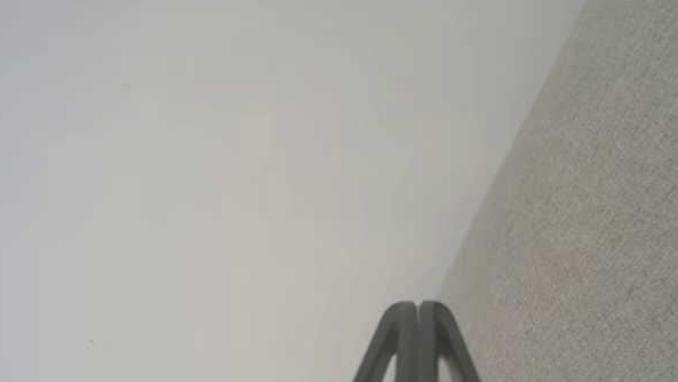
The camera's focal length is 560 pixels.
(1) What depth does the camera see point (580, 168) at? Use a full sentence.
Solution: Looking through the camera, point (580, 168) is about 280 mm away.
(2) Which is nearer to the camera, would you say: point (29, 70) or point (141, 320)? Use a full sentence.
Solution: In this photo, of point (29, 70) and point (141, 320), the one closer to the camera is point (29, 70).
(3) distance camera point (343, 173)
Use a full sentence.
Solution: The estimated depth of point (343, 173) from the camera is 553 mm.
